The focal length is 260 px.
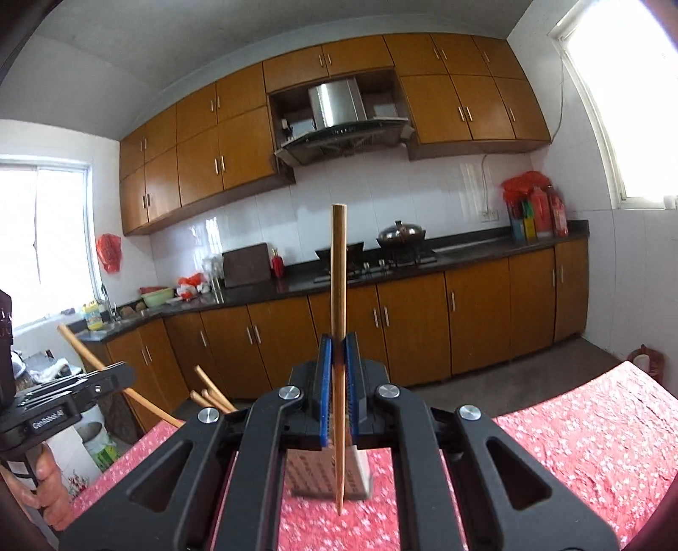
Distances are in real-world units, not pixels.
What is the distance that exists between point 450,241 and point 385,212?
531mm

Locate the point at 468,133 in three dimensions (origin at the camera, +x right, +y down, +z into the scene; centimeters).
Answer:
(83.2, -90.8, 134.9)

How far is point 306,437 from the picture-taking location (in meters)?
0.063

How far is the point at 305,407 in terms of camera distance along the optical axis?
0.244 feet

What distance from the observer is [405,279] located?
4.413 ft

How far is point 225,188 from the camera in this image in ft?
5.182

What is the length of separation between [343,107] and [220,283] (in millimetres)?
1637

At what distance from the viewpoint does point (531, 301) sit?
4.160 feet

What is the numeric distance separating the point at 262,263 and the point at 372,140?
47.34 inches

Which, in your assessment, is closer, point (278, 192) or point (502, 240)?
point (502, 240)

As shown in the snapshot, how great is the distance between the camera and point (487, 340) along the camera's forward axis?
1345mm

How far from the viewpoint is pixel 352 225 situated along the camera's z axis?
6.177 ft

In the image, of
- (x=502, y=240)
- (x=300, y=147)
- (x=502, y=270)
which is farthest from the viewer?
(x=502, y=240)

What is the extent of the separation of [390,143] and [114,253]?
234.5cm

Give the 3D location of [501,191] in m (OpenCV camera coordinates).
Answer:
(1.287, -0.665, 1.703)

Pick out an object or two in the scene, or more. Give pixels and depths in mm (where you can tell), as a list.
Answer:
- perforated utensil holder (314,471): 279 mm
- bucket (100,445)

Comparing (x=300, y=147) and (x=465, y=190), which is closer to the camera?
(x=300, y=147)

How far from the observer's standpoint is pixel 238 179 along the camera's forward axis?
1557 millimetres
